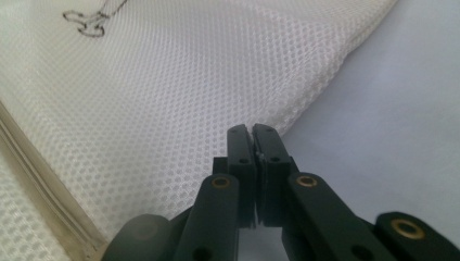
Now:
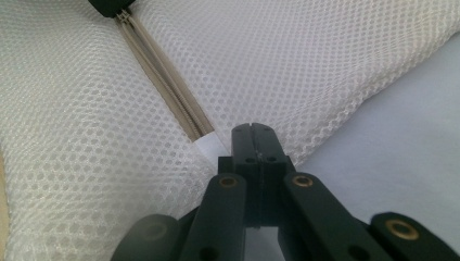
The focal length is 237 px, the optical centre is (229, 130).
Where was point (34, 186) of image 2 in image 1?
out of view
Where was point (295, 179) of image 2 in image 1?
on the gripper
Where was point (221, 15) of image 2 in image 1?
[112, 76]
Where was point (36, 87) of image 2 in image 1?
out of view
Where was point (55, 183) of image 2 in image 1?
out of view
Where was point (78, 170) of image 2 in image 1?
out of view
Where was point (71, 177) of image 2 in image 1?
out of view
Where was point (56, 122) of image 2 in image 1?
out of view
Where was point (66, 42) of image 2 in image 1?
out of view
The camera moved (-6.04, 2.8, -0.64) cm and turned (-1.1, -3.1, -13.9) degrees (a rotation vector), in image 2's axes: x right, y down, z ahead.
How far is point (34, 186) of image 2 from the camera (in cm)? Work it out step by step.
In image 1: out of view, so can't triangulate
Depth by eye ≈ 9.2 cm
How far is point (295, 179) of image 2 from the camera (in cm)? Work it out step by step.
In image 1: it moves with the camera, so can't triangulate
Depth by eye ≈ 6.8 cm
